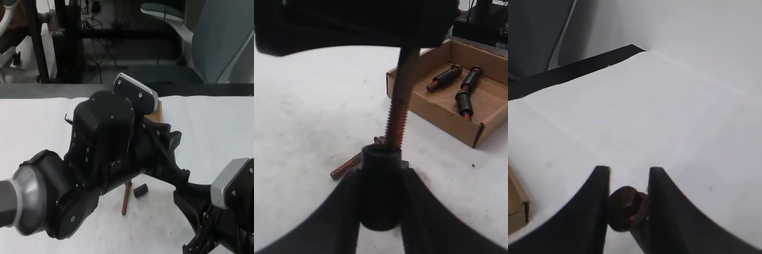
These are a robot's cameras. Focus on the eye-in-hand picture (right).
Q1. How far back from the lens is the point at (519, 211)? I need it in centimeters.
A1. 26.7 cm

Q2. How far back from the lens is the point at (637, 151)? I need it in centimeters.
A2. 39.6 cm

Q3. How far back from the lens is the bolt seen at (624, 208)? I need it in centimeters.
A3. 11.5 cm

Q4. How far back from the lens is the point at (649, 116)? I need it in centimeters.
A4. 46.6 cm

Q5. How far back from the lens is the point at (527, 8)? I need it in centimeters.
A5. 76.6 cm

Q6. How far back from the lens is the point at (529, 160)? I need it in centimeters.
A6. 35.2 cm

